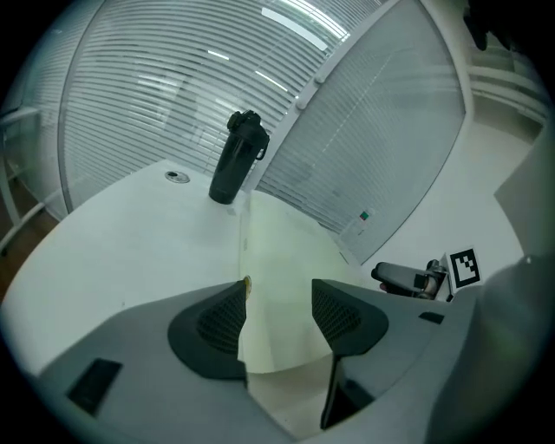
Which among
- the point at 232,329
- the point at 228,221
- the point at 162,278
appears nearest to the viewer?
the point at 232,329

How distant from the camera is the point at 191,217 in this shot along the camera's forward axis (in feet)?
0.712

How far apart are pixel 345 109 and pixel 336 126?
0.068 m

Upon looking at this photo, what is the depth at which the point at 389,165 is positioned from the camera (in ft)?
1.583

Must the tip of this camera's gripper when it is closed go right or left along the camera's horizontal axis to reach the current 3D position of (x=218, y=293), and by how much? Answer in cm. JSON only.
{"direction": "left", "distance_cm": 4.1}

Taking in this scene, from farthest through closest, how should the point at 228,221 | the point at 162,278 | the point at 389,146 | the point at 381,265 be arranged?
the point at 389,146 → the point at 228,221 → the point at 381,265 → the point at 162,278

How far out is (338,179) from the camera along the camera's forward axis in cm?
49.4

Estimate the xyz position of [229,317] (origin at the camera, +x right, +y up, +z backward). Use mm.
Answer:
(-30, -59, -64)

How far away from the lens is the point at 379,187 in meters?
0.553

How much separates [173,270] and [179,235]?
0.204 feet

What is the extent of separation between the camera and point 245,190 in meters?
0.449

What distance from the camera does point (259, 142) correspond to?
0.249 m

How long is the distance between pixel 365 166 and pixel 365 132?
14.5 centimetres

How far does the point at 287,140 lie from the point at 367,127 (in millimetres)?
318

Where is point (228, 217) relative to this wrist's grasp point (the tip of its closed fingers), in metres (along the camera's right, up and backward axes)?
(-0.123, 0.057, -0.175)

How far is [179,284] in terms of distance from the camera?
4.75 inches

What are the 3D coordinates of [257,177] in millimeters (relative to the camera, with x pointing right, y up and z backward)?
(-75, 142, -429)

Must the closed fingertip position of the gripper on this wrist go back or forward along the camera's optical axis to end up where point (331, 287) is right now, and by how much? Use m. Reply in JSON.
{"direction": "back", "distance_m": 0.037}

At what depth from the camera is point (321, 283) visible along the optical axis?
0.277 ft

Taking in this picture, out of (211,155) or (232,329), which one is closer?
(232,329)

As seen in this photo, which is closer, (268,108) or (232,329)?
(232,329)

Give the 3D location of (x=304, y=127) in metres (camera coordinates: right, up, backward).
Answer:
(0.081, 0.291, -0.364)

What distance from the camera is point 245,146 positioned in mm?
244

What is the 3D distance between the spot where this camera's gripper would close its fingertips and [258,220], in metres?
0.107

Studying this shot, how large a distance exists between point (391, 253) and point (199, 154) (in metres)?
1.387

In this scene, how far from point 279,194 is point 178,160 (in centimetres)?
38.0
